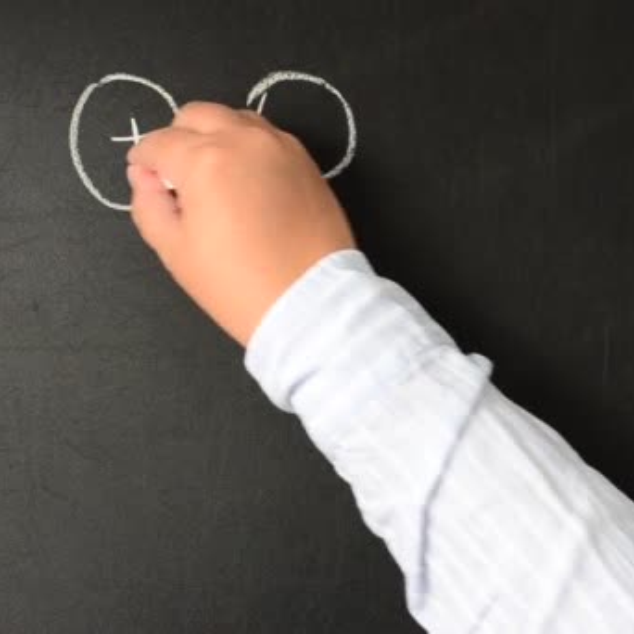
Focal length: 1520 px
Input: is the shirt cuff at [338, 342] further away than 40 cm from cam
(Y/N)
Output: Y
Input: what depth is the point at [338, 325] at
Measure in centimeters. Just the number.
Output: 82.8
Input: Give the depth of the point at [616, 353] relative to the camera. Measure in centimeters. Just the number.
Output: 103.6
Input: For this image, determine the depth of the point at [8, 514]. Measure in centimeters. Just the number.
Output: 94.7
